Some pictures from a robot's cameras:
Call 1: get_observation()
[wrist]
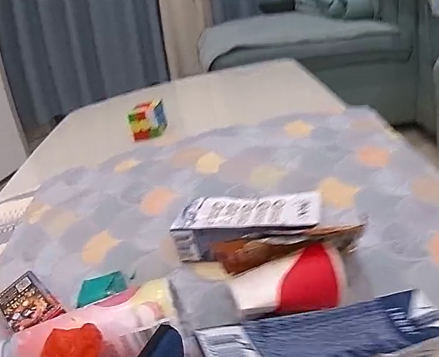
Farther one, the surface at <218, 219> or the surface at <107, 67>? the surface at <107, 67>
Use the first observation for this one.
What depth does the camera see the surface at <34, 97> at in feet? 7 ft
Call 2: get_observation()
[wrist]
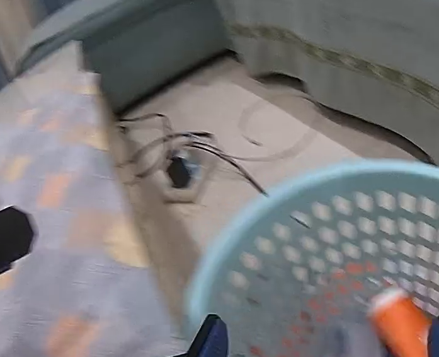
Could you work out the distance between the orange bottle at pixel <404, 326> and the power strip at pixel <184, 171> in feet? 2 ft
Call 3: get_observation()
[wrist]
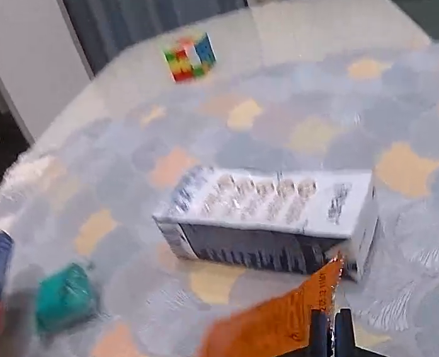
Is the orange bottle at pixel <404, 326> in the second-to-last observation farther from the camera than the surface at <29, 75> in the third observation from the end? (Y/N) N
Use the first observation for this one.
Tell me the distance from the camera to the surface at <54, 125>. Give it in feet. 7 ft
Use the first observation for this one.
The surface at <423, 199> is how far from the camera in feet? 1 ft
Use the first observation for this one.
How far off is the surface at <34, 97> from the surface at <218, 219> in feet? 7 ft
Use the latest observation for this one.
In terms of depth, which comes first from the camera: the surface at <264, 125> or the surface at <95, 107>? the surface at <264, 125>
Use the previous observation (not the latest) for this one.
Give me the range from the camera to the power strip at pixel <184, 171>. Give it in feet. 3 ft
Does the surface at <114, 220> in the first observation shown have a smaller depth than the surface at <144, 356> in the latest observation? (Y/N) N
